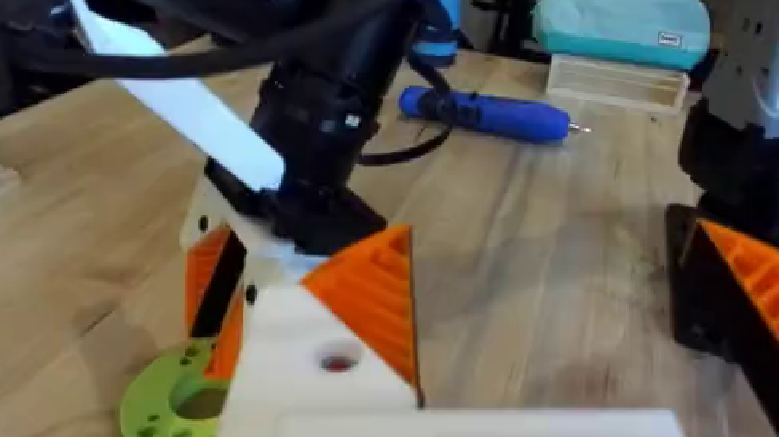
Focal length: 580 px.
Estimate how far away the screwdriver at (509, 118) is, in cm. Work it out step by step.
True size ≈ 24.4 cm
Opposite edges: (399, 104), (589, 129)
Apparent size = √((589 − 399)² + (129 − 104)²) = 192 px
Distance from the camera = focal length × true size ÷ apparent size = 580 × 24.4 ÷ 192 = 73.7 cm
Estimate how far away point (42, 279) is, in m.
0.427
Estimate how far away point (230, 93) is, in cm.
74.2
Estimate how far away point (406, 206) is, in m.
0.550
